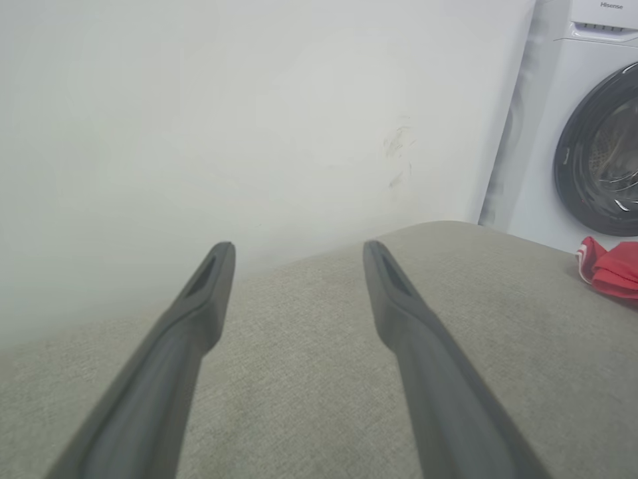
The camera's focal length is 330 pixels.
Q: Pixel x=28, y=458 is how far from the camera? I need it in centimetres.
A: around 16.0 centimeters
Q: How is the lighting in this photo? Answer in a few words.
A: Soft and fairly even
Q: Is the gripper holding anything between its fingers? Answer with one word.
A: No
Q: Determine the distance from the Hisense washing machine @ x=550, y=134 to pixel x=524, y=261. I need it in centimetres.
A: around 62.2 centimeters
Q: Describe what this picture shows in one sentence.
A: Two grey gripper fingers reach over a plain grey-beige surface beside a white wall, with a red cloth and part of a white front-loading washing machine at the right.
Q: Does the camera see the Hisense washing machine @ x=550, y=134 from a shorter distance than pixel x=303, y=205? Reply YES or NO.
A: NO
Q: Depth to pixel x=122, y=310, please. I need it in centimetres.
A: around 46.3 centimeters
